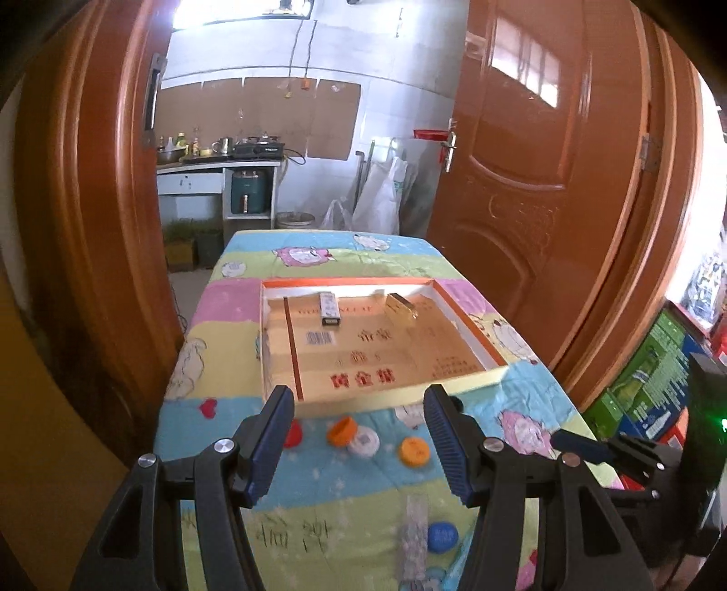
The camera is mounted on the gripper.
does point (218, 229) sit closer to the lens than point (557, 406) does nope
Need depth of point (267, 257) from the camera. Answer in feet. 1.8
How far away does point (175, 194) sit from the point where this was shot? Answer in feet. 4.5
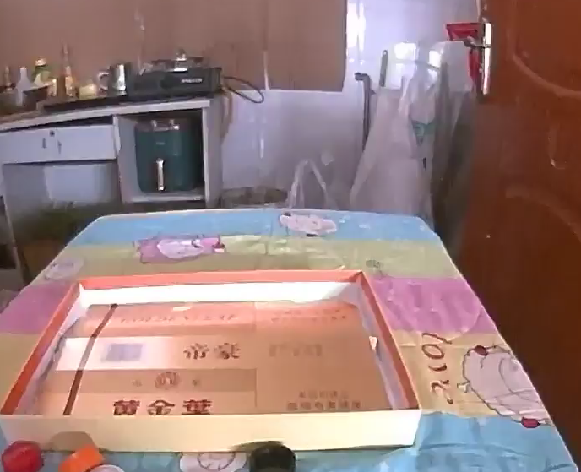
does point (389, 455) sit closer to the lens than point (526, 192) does yep
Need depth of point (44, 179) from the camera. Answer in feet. 7.0
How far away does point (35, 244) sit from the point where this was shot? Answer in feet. 6.5
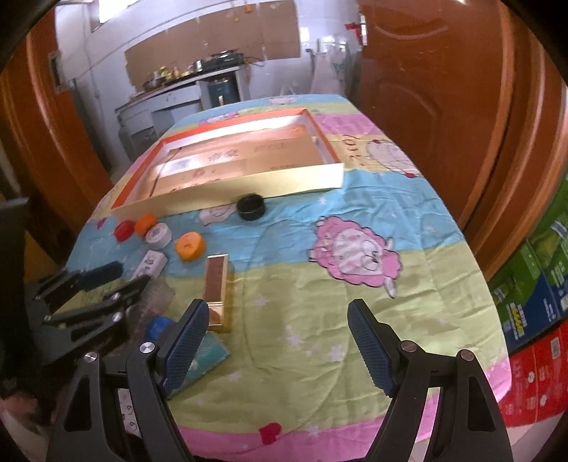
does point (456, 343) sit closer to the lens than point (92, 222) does yep
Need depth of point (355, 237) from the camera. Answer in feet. 0.6
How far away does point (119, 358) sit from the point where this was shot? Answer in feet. 0.2
